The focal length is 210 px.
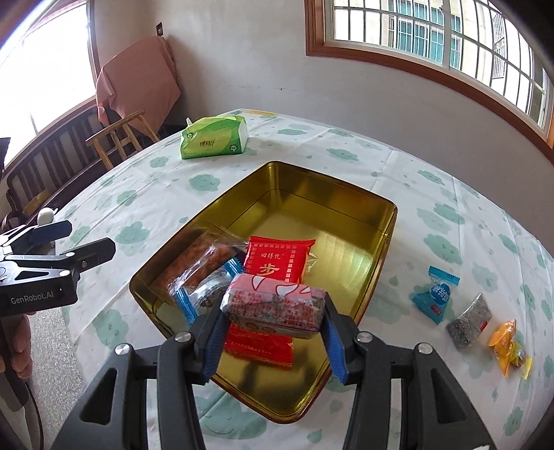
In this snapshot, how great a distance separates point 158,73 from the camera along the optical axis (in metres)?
1.396

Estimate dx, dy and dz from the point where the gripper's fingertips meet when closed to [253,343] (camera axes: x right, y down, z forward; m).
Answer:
(-0.015, 0.041, 0.016)

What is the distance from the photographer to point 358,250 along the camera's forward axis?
0.231m

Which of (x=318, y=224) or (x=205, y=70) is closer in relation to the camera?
(x=318, y=224)

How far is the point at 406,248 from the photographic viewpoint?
0.228 m

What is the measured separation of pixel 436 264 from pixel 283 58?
4.528ft

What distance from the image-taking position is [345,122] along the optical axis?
40.16 inches

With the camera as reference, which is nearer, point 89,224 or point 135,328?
point 135,328

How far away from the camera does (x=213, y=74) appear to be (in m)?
1.343

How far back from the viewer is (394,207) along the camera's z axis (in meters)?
0.204

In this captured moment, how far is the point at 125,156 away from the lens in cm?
89.4

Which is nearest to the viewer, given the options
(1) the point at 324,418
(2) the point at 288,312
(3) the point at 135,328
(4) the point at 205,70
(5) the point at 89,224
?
(2) the point at 288,312

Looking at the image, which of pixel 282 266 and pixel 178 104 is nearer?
pixel 282 266

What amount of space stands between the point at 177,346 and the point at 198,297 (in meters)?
0.084

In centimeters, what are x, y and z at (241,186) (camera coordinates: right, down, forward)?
(-3.7, -6.3, 24.3)

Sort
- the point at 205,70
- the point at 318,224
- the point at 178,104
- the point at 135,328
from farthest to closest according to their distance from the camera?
the point at 178,104, the point at 205,70, the point at 318,224, the point at 135,328

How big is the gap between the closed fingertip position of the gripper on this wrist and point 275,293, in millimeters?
31

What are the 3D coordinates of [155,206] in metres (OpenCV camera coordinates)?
(-0.188, -0.054, 0.304)

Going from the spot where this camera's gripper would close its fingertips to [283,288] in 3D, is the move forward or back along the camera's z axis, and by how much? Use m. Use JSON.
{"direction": "back", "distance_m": 0.027}

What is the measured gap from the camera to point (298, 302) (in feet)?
0.316

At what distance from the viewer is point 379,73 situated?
0.711 meters

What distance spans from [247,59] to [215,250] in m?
1.571

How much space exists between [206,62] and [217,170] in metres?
1.736

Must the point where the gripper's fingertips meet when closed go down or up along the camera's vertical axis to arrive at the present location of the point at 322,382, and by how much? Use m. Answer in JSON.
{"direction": "down", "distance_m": 0.050}

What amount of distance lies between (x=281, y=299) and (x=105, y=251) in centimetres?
13.9

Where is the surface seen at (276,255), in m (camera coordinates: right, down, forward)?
(0.003, 0.013, 0.179)

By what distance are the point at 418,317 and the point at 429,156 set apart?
1046 mm
